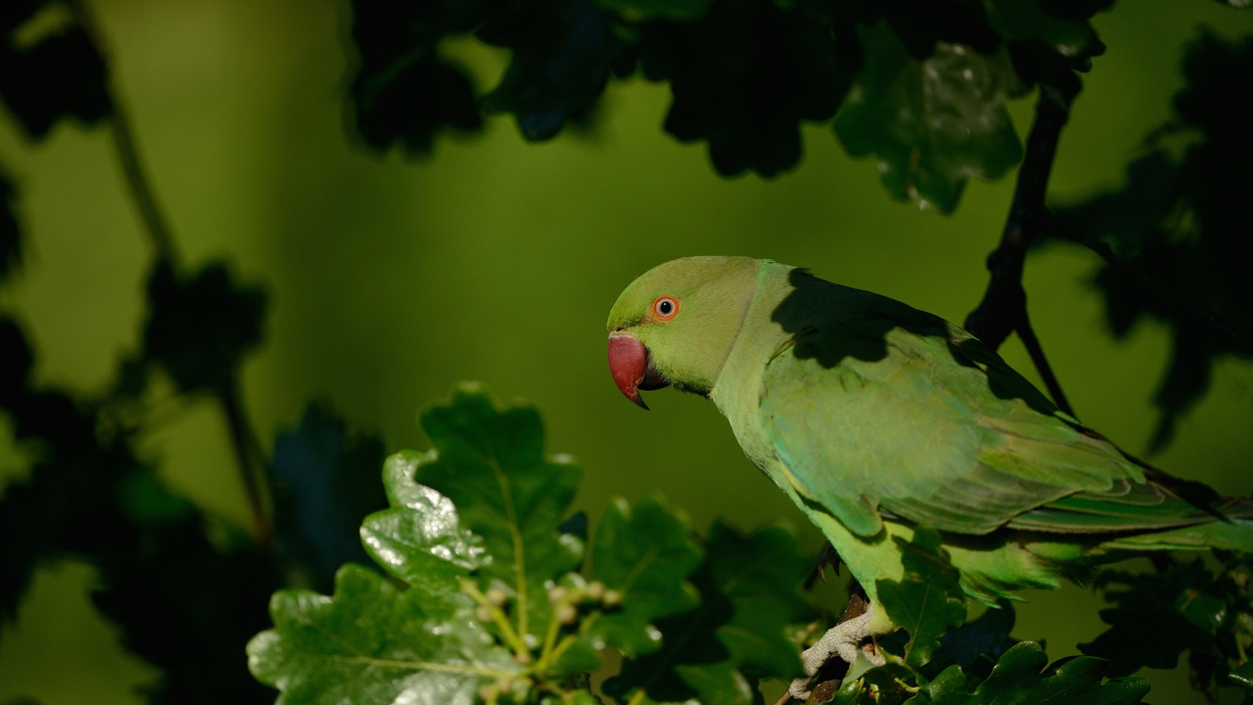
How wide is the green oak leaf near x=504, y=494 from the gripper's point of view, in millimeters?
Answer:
54 millimeters
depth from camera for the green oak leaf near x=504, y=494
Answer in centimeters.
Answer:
32.8 centimeters
